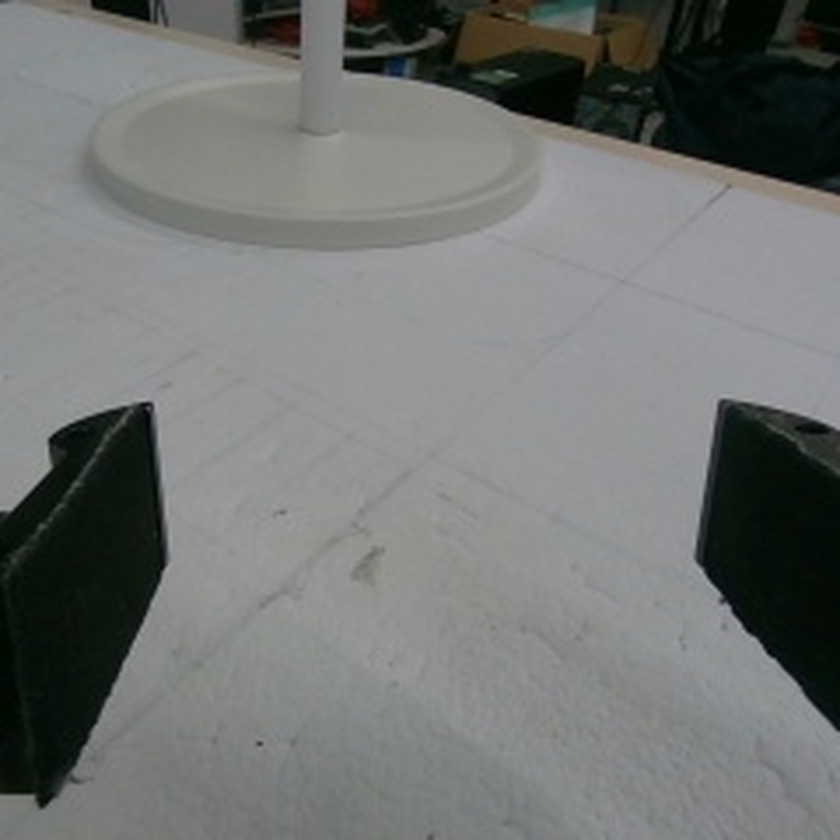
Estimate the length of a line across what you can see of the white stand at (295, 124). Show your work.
Real size ~ 20.4 cm
Opposite edges: (99, 124), (523, 124)
Size in the image = 523 - 99 = 424 px
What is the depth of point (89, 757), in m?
0.127
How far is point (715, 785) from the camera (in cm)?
12.8
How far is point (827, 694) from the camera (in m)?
0.080
